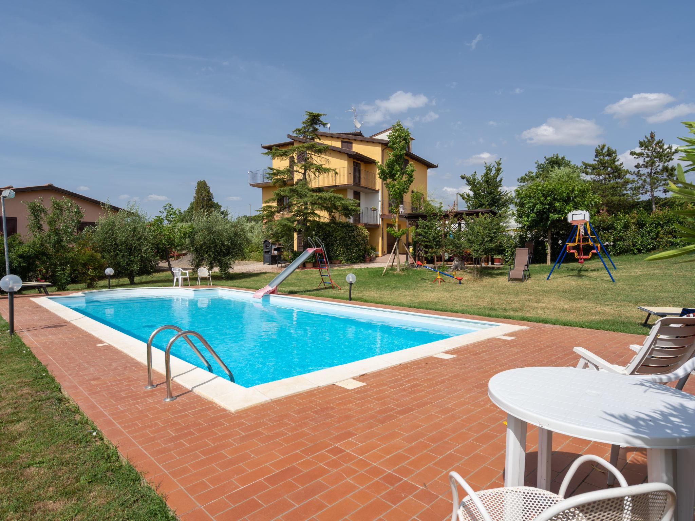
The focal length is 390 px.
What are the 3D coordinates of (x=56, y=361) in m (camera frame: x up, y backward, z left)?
(-1.48, -5.82, 4.29)

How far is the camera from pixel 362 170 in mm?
30938

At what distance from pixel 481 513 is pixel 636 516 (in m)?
0.53

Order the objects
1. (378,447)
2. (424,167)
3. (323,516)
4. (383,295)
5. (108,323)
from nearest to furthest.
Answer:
(323,516) → (378,447) → (108,323) → (383,295) → (424,167)

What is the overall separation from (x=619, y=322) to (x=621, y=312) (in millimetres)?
1373

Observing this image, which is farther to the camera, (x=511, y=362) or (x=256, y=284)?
(x=256, y=284)

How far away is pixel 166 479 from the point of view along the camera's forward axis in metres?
2.77

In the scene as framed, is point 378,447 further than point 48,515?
Yes

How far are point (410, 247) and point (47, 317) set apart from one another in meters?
18.6

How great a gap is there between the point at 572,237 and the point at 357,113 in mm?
21136

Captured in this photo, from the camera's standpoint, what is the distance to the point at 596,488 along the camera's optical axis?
2.71m

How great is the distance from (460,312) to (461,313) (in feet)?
0.55

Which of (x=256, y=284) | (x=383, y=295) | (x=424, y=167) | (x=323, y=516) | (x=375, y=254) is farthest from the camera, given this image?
(x=424, y=167)

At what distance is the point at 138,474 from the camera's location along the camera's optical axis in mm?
2811

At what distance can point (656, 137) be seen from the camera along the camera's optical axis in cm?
3750

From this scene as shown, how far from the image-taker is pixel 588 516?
130cm

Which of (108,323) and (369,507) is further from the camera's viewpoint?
(108,323)

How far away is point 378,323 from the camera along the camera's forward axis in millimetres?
10414

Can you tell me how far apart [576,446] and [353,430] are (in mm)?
1856

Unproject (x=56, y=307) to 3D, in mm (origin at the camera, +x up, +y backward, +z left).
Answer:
(-1306, -11047, 8154)

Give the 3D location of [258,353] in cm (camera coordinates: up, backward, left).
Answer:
(-191, -814, 184)

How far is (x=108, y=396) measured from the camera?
14.4ft

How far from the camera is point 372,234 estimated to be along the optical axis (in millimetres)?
31391
